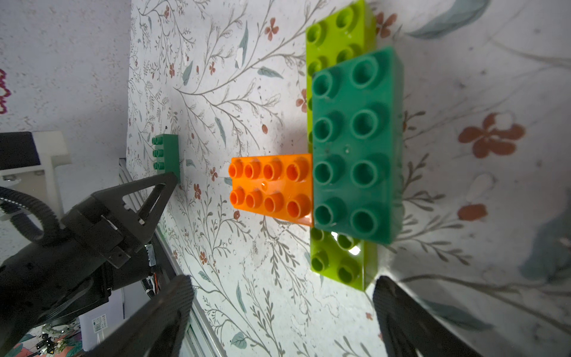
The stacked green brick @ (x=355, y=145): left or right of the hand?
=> right
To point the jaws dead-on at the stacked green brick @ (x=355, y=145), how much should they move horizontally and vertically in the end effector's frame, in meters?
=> 0.026 meters to the right and 0.063 meters up
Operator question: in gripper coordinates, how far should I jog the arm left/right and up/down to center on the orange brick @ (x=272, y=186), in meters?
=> 0.007 meters to the left and 0.035 meters up
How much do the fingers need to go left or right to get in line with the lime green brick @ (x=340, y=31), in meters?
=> 0.026 meters to the right
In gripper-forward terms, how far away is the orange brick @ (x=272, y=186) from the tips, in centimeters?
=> approx. 3.1 centimeters
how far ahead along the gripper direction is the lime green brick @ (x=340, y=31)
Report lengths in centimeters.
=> approx. 4.9 centimeters
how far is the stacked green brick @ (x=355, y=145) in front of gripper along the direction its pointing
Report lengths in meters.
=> approx. 0.010 meters
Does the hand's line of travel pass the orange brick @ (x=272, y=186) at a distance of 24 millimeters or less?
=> no
